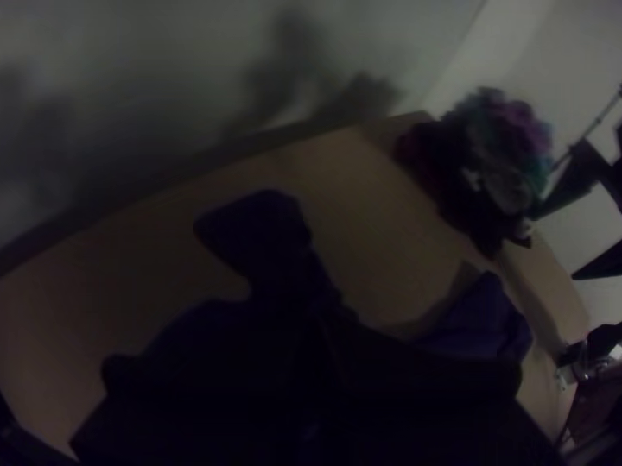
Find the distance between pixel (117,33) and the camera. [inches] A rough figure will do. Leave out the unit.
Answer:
9
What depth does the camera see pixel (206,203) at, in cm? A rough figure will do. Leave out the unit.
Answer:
38
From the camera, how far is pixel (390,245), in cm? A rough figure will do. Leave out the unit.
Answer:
43
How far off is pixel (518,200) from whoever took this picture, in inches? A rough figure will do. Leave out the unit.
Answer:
17
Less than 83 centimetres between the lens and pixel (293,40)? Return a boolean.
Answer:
true
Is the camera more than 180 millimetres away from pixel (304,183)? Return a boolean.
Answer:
true
